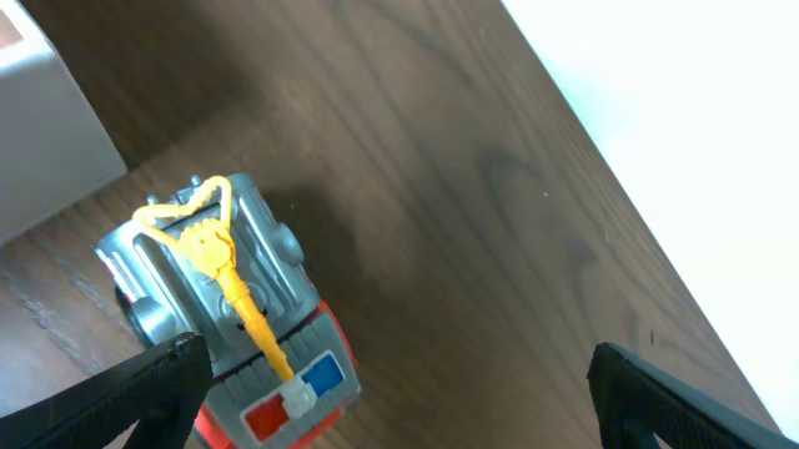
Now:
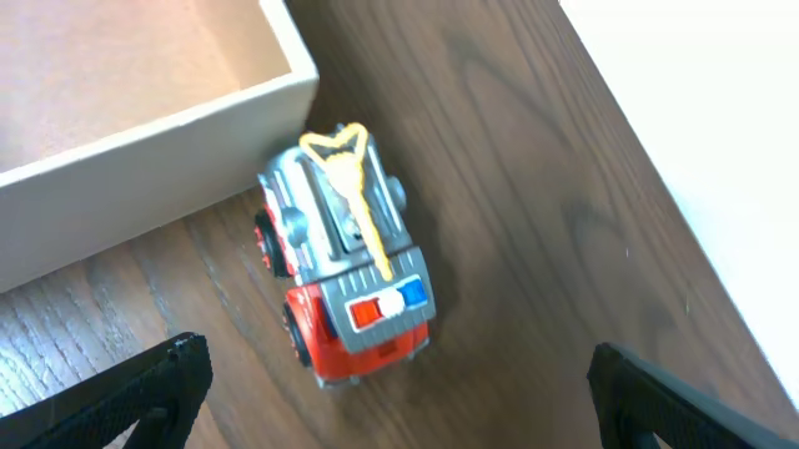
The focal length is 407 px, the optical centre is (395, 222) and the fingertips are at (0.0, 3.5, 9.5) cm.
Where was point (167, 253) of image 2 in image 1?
out of view
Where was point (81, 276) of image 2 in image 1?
out of view
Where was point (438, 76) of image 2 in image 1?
[310, 19]
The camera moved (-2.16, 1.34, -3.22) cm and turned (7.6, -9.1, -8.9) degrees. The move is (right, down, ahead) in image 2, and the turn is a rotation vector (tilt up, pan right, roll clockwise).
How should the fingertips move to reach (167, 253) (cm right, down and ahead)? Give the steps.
Same point in image 1: out of view, so can't triangulate
Depth: about 18.7 cm
Right of the camera = (x - centre x) * depth / focal length = (167 - 395) * 18.7 / 407 = -10.5 cm
Down from the camera = (y - centre y) * depth / focal length = (253 - 222) * 18.7 / 407 = 1.4 cm
Offset = (right, down, depth) - fingertips = (-10.5, 1.4, 18.7) - (0.0, 3.5, 9.5) = (-10.5, -2.1, 9.2) cm
Between the fingers? no
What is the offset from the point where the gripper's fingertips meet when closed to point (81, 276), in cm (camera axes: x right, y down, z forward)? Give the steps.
Same point in image 1: out of view, so can't triangulate
Depth: about 17.4 cm
Right of the camera: about -13.6 cm
Down from the camera: about 2.3 cm
Offset = (right, down, depth) - fingertips = (-13.6, 2.3, 17.4) - (0.0, 3.5, 9.5) = (-13.6, -1.2, 7.9) cm
Between the fingers? no
